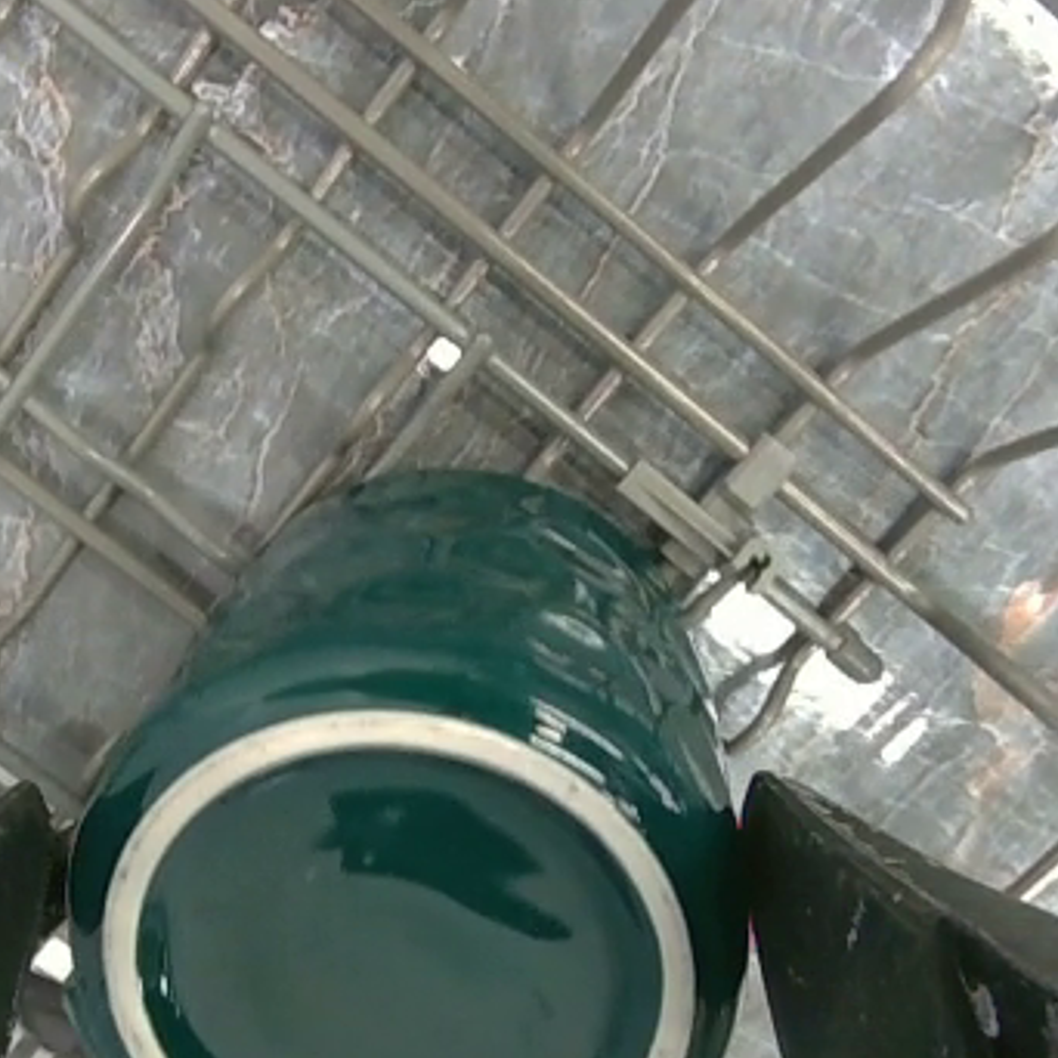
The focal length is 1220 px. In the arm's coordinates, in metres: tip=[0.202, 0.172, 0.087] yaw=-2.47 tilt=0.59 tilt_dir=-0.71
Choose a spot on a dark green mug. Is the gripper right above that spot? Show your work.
Dark green mug: pixel (406, 901)
Where the gripper would land: (393, 811)
Error right in the image ≈ 0.004 m
Error up in the image ≈ -0.003 m
Image right, in the arm's axes = (cos(yaw), sin(yaw)) = (cos(-2.47), sin(-2.47)) = (-0.783, -0.622)
Image up, in the arm's axes = (-sin(yaw), cos(yaw)) = (0.622, -0.783)
Move = error right × image right + error up × image up = 0.004 × (-0.783, -0.622) + (-0.003) × (0.622, -0.783) = (-0.005, 0.000) m
Target = tip + move = (0.202, 0.172) + (-0.005, 0.000) = (0.197, 0.172) m
Length of the move = √((-0.005)² + 0.000²) = 0.005 m
Lined up (within 0.02 m)? 0.005 < 0.02, so yes
